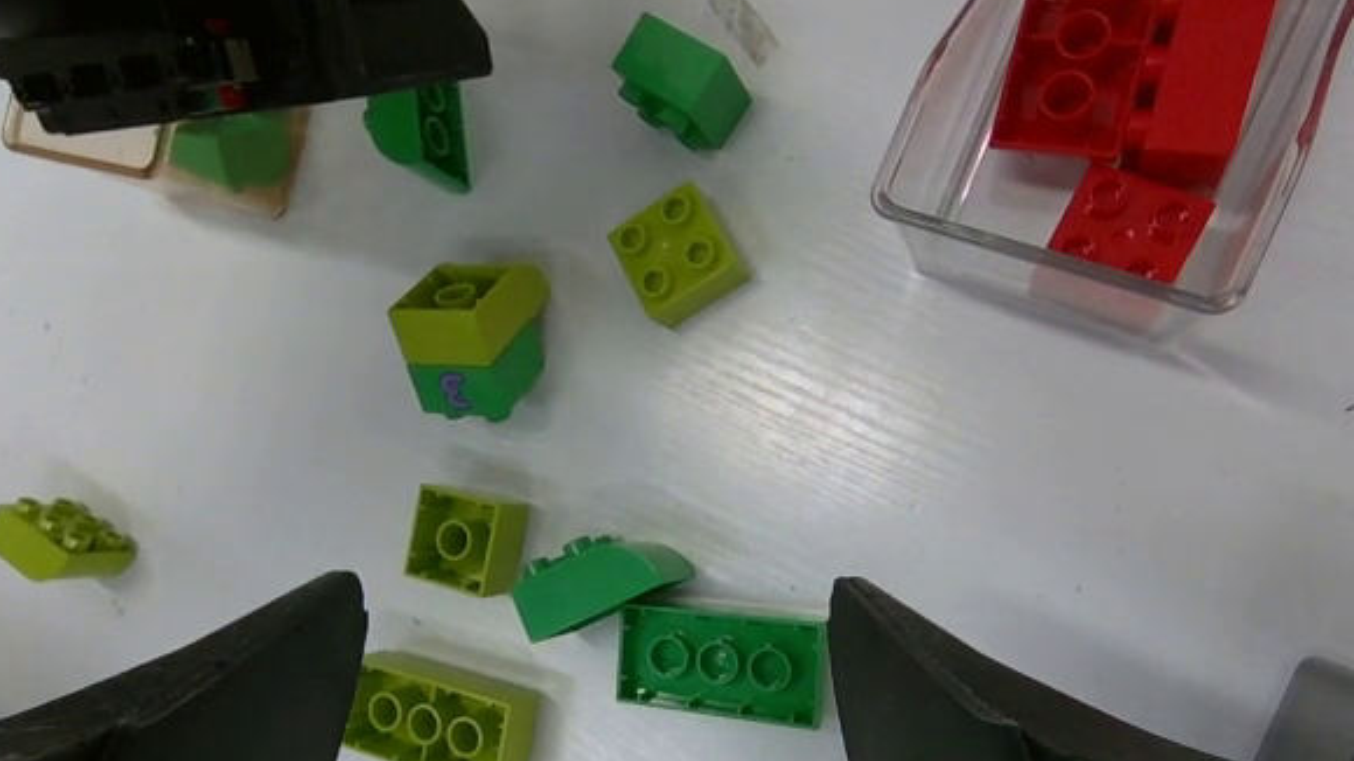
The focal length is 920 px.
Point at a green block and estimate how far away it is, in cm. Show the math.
Position in the image: (680, 80)
Edges: (622, 48), (738, 121)
Size in pixels = sqrt((738 - 622)^2 + (121 - 48)^2) = 137 px
Actual size ≈ 4.2 cm
Depth = focal length * actual size / size in pixels = 920 * 4.2 / 137 = 28.2 cm
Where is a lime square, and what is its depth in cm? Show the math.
Position in the image: (678, 250)
Edges: (648, 206), (707, 307)
Size in pixels = sqrt((707 - 648)^2 + (307 - 206)^2) = 117 px
Actual size ≈ 3.6 cm
Depth = focal length * actual size / size in pixels = 920 * 3.6 / 117 = 28.3 cm
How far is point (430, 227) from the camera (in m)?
0.334
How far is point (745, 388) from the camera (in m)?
0.288
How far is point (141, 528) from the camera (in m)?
0.384
